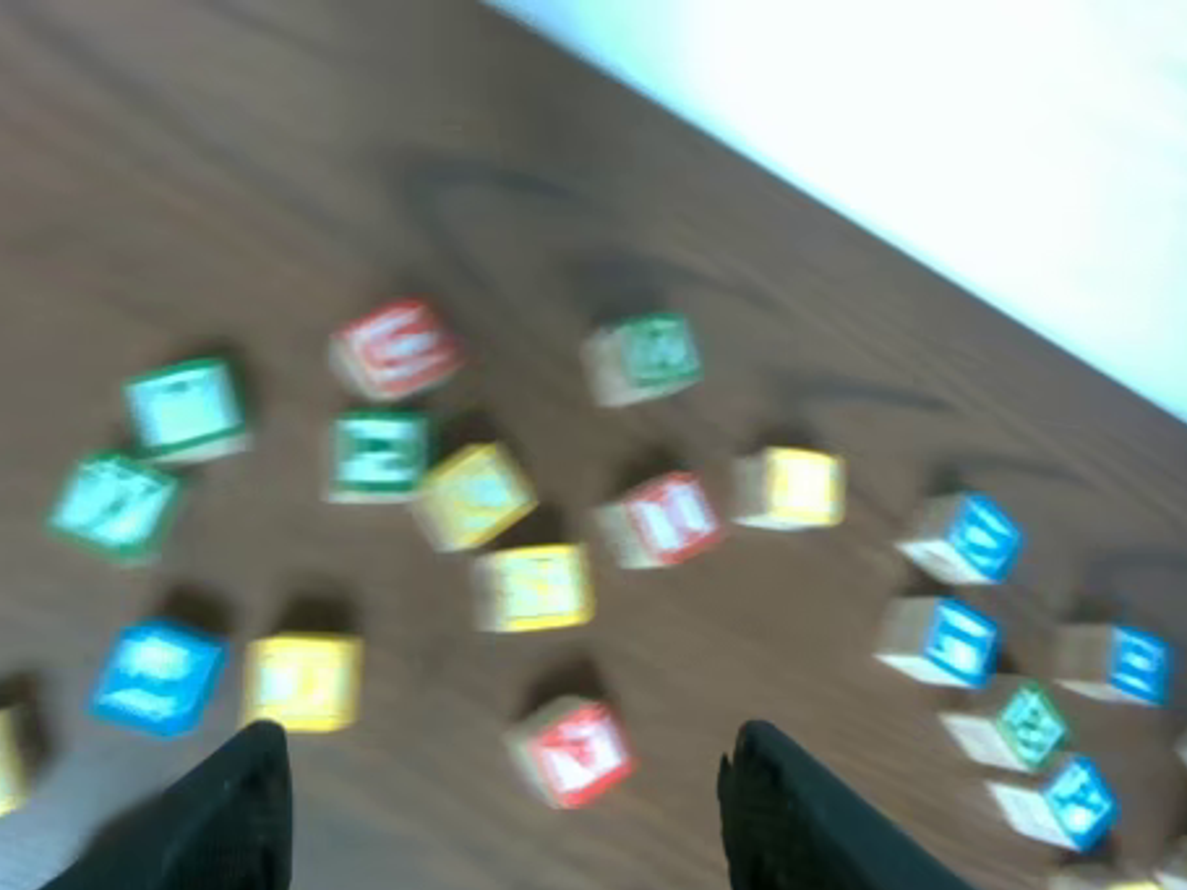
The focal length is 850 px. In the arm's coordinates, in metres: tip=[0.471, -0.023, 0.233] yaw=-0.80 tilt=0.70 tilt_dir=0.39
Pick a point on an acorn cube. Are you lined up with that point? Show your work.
Acorn cube: pixel (961, 546)
Where the gripper would land if it went straight down: (313, 676)
Gap right in the image ~ 0.279 m
Gap up in the image ~ 0.054 m
Image right, in the arm's axes = (cos(yaw), sin(yaw)) = (cos(-0.80), sin(-0.80)) = (0.697, -0.717)
Image up, in the arm's axes = (-sin(yaw), cos(yaw)) = (0.717, 0.697)
Move = gap right * image right + gap up * image up = 0.279 * (0.697, -0.717) + 0.054 * (0.717, 0.697) = (0.233, -0.162) m
Goal = tip + move = (0.471, -0.023) + (0.233, -0.162) = (0.704, -0.185) m
Distance to move = sqrt(0.233**2 + (-0.162)**2) = 0.284 m
Lined up (within 0.02 m)? 0.284 >= 0.02, so no
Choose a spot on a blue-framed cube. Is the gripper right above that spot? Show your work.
Blue-framed cube: pixel (157, 682)
Where the gripper would land if it went straight down: (313, 676)
Gap right in the image ~ -0.049 m
Gap up in the image ~ -0.002 m
Image right, in the arm's axes = (cos(yaw), sin(yaw)) = (cos(-0.80), sin(-0.80)) = (0.697, -0.717)
Image up, in the arm's axes = (-sin(yaw), cos(yaw)) = (0.717, 0.697)
Move = gap right * image right + gap up * image up = -0.049 * (0.697, -0.717) + (-0.002) * (0.717, 0.697) = (-0.036, 0.034) m
Goal = tip + move = (0.471, -0.023) + (-0.036, 0.034) = (0.435, 0.011) m
Distance to move = sqrt((-0.036)**2 + 0.034**2) = 0.050 m
Lined up (within 0.02 m)? 0.050 >= 0.02, so no
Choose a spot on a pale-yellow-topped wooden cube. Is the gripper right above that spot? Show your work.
Pale-yellow-topped wooden cube: pixel (533, 578)
Where the gripper would land if it went straight down: (313, 676)
Gap right in the image ~ 0.079 m
Gap up in the image ~ 0.036 m
Image right, in the arm's axes = (cos(yaw), sin(yaw)) = (cos(-0.80), sin(-0.80)) = (0.697, -0.717)
Image up, in the arm's axes = (-sin(yaw), cos(yaw)) = (0.717, 0.697)
Move = gap right * image right + gap up * image up = 0.079 * (0.697, -0.717) + 0.036 * (0.717, 0.697) = (0.081, -0.032) m
Goal = tip + move = (0.471, -0.023) + (0.081, -0.032) = (0.552, -0.055) m
Distance to move = sqrt(0.081**2 + (-0.032)**2) = 0.087 m
Lined up (within 0.02 m)? 0.087 >= 0.02, so no
